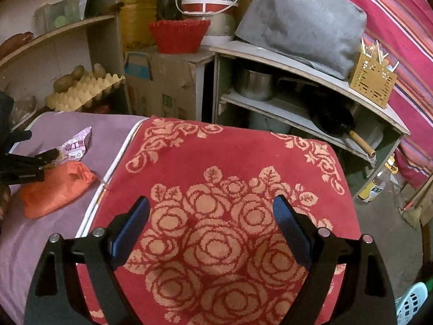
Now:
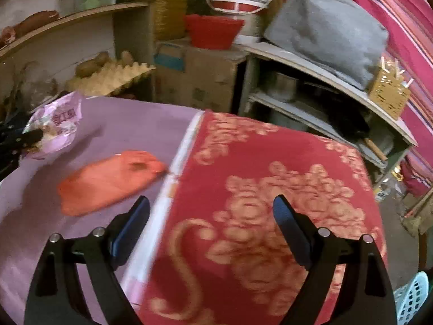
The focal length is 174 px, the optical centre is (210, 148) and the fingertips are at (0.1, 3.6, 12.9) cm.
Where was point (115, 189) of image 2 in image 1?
[60, 196]
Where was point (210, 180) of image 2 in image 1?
[135, 189]
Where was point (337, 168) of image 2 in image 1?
[297, 170]
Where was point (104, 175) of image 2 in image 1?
[52, 184]
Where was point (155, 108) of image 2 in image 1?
[102, 119]
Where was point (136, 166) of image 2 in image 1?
[73, 176]
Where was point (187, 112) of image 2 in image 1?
[130, 120]
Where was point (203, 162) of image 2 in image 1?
[131, 171]
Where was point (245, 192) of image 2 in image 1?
[168, 201]
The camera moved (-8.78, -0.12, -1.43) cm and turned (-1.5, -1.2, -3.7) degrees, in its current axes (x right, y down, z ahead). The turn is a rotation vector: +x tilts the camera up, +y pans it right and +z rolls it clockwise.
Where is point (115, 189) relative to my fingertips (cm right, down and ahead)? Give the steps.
Match in image 1: (60, 196)
Lens distortion: too large to triangulate
Estimated depth: about 17.6 cm
Right of the camera: about -11.1 cm
Down from the camera: about 4.8 cm
From the fingertips = (right, down, depth) - fingertips = (-11.1, 4.8, 17.6) - (0.1, 3.6, 12.9) = (-11.2, 1.2, 4.7) cm
Between the fingers? no
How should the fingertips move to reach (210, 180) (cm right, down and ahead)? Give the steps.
Match in image 1: (135, 189)
Lens distortion: too large to triangulate
Estimated depth: about 20.6 cm
Right of the camera = (x - centre x) * depth / focal length = (210 - 210) * 20.6 / 174 = 0.0 cm
Down from the camera = (y - centre y) * depth / focal length = (180 - 148) * 20.6 / 174 = 3.8 cm
From the fingertips = (right, down, depth) - fingertips = (0.0, 3.8, 20.6) - (0.1, 3.6, 12.9) = (-0.1, 0.2, 7.7) cm
Between the fingers? no
